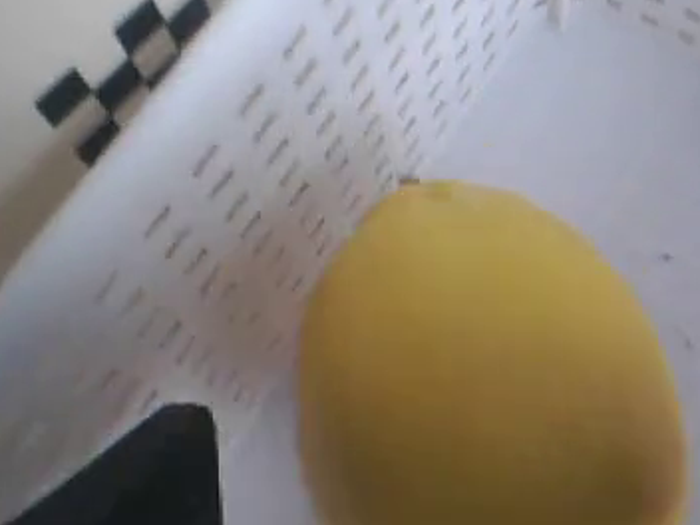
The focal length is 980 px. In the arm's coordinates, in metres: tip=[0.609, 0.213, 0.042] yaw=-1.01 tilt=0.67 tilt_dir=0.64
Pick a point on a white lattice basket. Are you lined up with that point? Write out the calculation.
White lattice basket: pixel (504, 24)
Spot straight below the gripper: (499, 494)
Offset right in the image ≈ 0.000 m
Offset up in the image ≈ 0.094 m
Image right, in the arm's axes = (cos(yaw), sin(yaw)) = (cos(-1.01), sin(-1.01)) = (0.532, -0.847)
Image up, in the arm's axes = (-sin(yaw), cos(yaw)) = (0.847, 0.532)
Move = offset right * image right + offset up * image up = 0.000 * (0.532, -0.847) + 0.094 * (0.847, 0.532) = (0.080, 0.050) m
Goal = tip + move = (0.609, 0.213) + (0.080, 0.050) = (0.689, 0.263) m
Distance to move = sqrt(0.080^2 + 0.050^2) = 0.094 m
Lined up (within 0.02 m)? 0.094 >= 0.02, so no
